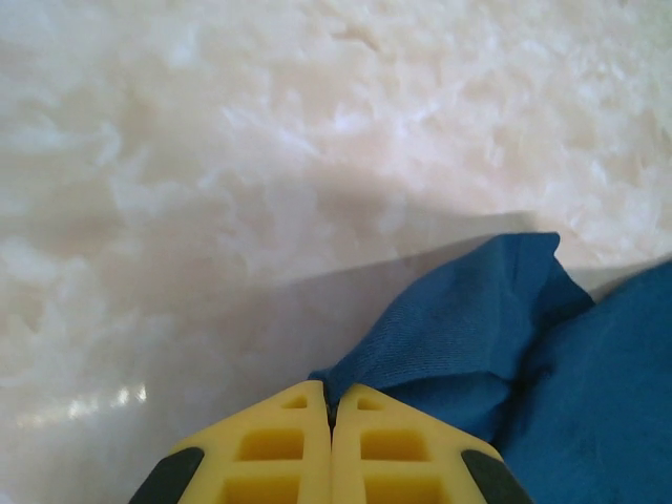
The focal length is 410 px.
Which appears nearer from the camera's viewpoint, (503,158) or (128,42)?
(128,42)

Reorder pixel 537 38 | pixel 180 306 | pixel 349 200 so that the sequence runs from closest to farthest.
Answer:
pixel 180 306, pixel 349 200, pixel 537 38

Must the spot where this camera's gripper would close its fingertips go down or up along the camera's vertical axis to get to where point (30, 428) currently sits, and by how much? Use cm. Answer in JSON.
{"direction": "down", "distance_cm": 3.7}

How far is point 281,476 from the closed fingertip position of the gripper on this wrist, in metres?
0.034

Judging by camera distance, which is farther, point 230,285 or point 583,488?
point 583,488

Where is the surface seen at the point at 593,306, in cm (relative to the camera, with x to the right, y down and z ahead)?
(15.7, 3.0, 24.3)

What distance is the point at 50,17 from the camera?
19.1cm

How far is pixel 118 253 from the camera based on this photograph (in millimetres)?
186

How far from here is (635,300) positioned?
255 millimetres

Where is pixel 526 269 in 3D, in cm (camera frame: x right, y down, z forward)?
(11.2, 0.8, 23.3)

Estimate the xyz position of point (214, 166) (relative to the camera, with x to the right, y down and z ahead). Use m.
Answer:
(-0.056, -0.044, 0.203)

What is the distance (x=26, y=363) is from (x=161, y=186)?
0.094 metres

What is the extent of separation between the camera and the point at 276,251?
8.12 inches

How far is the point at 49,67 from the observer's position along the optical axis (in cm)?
18.8

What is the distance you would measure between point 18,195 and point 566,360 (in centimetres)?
28.0

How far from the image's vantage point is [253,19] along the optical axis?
22.0cm

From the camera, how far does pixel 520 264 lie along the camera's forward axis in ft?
0.761

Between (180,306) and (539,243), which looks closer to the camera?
(180,306)

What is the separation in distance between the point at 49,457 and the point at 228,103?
178 mm

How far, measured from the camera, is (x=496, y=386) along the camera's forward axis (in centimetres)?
21.2

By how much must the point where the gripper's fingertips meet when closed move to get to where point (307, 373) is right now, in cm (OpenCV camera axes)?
(-1.2, 2.3, 10.8)

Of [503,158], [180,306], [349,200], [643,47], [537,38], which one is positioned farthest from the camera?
[643,47]

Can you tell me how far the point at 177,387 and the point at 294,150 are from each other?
5.07 inches

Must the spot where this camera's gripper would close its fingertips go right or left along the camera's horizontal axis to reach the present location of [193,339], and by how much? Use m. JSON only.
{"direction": "left", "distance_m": 0.063}

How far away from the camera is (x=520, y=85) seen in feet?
0.874

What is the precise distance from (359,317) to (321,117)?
0.109 m

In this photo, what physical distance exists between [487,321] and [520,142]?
131 millimetres
